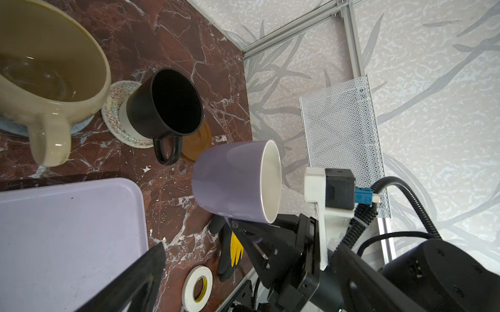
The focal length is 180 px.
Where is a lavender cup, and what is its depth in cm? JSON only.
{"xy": [237, 170], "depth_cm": 17.7}
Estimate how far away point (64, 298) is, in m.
0.20
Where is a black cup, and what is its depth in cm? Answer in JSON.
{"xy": [164, 105], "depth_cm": 30.9}
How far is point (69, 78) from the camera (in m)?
0.21
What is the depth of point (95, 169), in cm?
24.3
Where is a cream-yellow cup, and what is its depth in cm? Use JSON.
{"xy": [54, 66], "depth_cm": 20.6}
